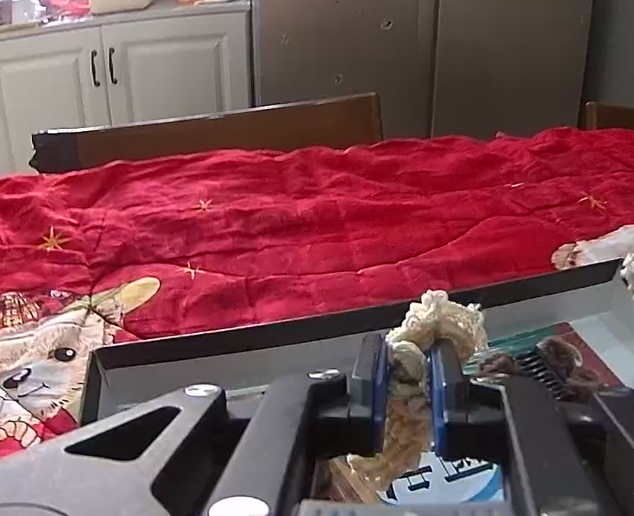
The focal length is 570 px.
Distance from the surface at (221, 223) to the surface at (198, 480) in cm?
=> 38.0 cm
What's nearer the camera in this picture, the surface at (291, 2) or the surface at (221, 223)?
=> the surface at (221, 223)
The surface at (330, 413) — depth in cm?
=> 10.4 cm
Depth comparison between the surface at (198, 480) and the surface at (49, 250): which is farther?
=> the surface at (49, 250)
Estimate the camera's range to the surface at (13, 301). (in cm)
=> 36.9 cm
